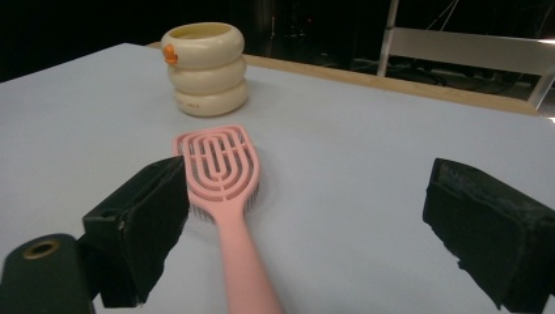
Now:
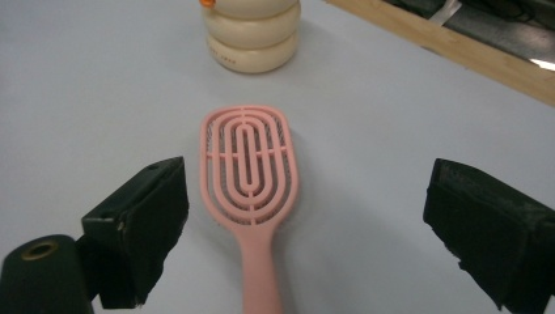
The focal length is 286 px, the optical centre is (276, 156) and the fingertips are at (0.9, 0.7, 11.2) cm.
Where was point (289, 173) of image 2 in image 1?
[251, 161]
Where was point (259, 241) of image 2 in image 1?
[232, 213]
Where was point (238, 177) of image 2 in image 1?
[208, 168]
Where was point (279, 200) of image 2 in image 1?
[244, 180]
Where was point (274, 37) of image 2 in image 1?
[227, 81]
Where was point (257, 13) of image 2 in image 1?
[210, 63]
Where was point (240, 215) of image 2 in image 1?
[212, 194]
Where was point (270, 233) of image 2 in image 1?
[240, 206]
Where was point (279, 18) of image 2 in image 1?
[229, 67]
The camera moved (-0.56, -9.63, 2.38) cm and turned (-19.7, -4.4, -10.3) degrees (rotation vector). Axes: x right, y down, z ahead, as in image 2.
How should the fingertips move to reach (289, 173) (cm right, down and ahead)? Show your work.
In image 1: (251, 161)
Lens distortion: small
Corrected for the turn = (251, 161) rotated by (19.7, 4.4, 10.3) degrees = (281, 57)
Shift in y = 57 - 173 = -116 px
Pixels from centre = 57 - 156 = -99 px
Depth = (focal length × move down - pixels from centre × move ahead) / shift = (286 × (-9.63) - (-99) × 2.38) / (-116) = (-2754.18 - (-235.62)) / (-116) = -2518.56 / (-116) = 21.7 cm
Right of the camera = (x - centre x) × depth / focal length = (289 - 276) × 21.7 / 286 = 1.0 cm
Down from the camera = (y - centre y) × depth / focal length = (173 - 156) × 21.7 / 286 = 1.3 cm
Offset = (right, down, depth) - fingertips = (1.0, 1.3, 21.7) - (0.9, 0.7, 11.2) = (0.1, 0.6, 10.5) cm
Between the fingers? no
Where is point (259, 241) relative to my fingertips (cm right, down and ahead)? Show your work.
In image 1: (232, 213)
Lens distortion: small
Corrected for the turn = (232, 213) rotated by (19.7, 4.4, 10.3) degrees = (254, 107)
Shift in y = 107 - 241 = -134 px
Pixels from centre = 107 - 156 = -49 px
Depth = (focal length × move down - pixels from centre × move ahead) / shift = (286 × (-9.63) - (-49) × 2.38) / (-134) = (-2754.18 - (-116.62)) / (-134) = -2637.56 / (-134) = 19.7 cm
Right of the camera = (x - centre x) × depth / focal length = (259 - 276) × 19.7 / 286 = -1.2 cm
Down from the camera = (y - centre y) × depth / focal length = (241 - 156) × 19.7 / 286 = 5.9 cm
Offset = (right, down, depth) - fingertips = (-1.2, 5.9, 19.7) - (0.9, 0.7, 11.2) = (-2.1, 5.2, 8.5) cm
Between the fingers? no
